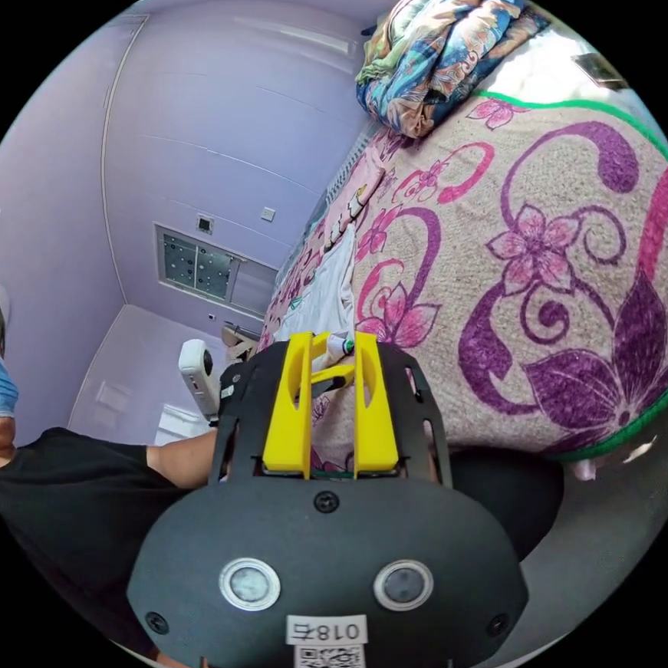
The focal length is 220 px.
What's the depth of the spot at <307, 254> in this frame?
about 93.4 centimeters
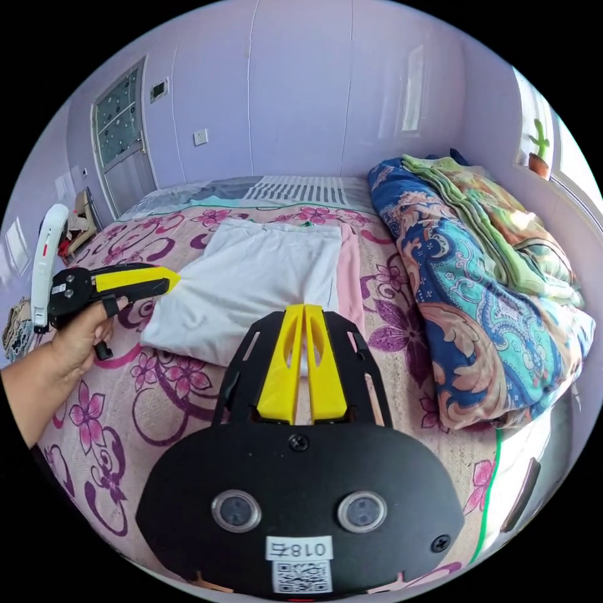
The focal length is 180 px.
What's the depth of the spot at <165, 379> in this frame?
about 19.1 centimeters
